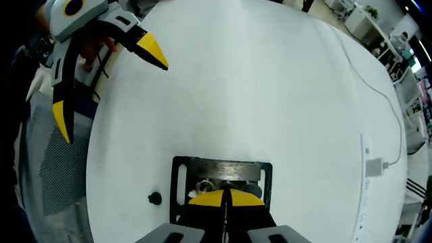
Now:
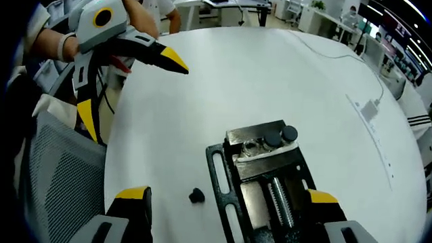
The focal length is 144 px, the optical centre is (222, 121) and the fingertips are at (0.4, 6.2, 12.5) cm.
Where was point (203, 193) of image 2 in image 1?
[161, 197]
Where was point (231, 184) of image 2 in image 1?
[186, 201]
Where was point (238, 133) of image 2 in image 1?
[202, 166]
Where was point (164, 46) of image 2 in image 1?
[144, 32]
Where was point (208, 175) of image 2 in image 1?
[169, 184]
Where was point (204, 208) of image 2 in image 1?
[159, 211]
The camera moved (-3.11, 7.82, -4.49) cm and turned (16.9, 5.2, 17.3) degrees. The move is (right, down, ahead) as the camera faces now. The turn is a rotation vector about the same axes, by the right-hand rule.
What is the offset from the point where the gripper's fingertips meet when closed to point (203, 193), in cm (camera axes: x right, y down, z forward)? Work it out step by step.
In image 1: (161, 197)
Lens distortion: too large to triangulate
Depth by eye ≈ 16.4 cm
Right of the camera ≈ -2.4 cm
Down from the camera ≈ 9.0 cm
Offset = (right, down, depth) - fingertips = (-2.4, 9.0, 16.4) - (0.4, 6.2, 12.5) = (-2.8, 2.8, 3.9) cm
Between the fingers? no
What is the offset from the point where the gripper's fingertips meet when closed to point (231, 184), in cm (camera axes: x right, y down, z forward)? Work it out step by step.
In image 1: (186, 201)
Lens distortion: too large to triangulate
Depth by eye ≈ 16.5 cm
Right of the camera ≈ 1.0 cm
Down from the camera ≈ 7.8 cm
Offset = (right, down, depth) - fingertips = (1.0, 7.8, 16.5) - (0.4, 6.2, 12.5) = (0.6, 1.6, 4.0) cm
Between the fingers? no
